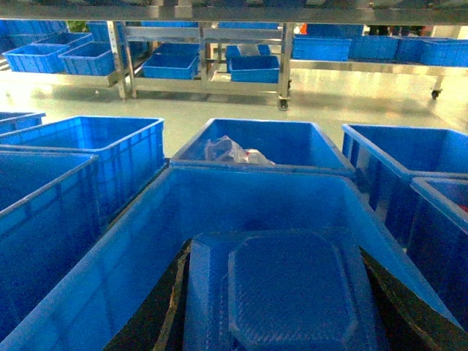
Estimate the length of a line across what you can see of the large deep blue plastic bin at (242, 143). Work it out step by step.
Actual size ≈ 34.5 cm
Opposite edges: (189, 140), (339, 150)
Size in the image = sqrt((339 - 189)^2 + (150 - 140)^2) = 150 px
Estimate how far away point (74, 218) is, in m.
0.514
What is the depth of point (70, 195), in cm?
49.8
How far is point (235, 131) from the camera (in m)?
0.981
